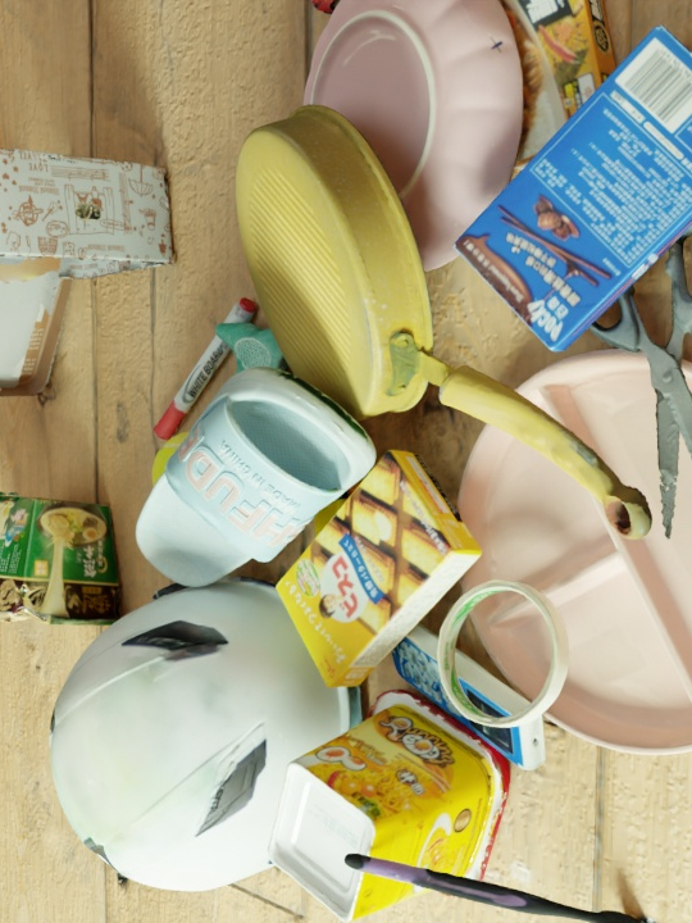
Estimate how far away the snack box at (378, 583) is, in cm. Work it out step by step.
Opposite edges: (442, 495), (303, 643)
Physical size: about 13.1 cm
Apparent size = sqrt((442 - 303)^2 + (643 - 495)^2) = 203 px
Focal length: about 1180 px
Depth = focal length * physical size / apparent size = 1180 * 13.1 / 203 = 76.1 cm
